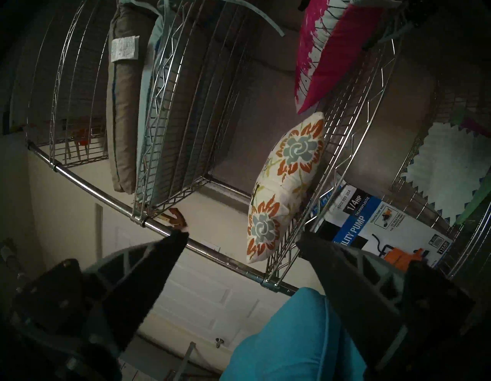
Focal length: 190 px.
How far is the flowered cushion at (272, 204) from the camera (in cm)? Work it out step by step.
Actual size: about 31.6 cm
Opposite edges: (247, 261), (315, 112)
Size in the image = sqrt((315 - 247)^2 + (261 - 112)^2) = 164 px
Distance from the camera = focal length * actual size / size in the image = 190 * 31.6 / 164 = 36.6 cm
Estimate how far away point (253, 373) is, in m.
0.249
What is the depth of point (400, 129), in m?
0.675
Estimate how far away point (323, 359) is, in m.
0.182
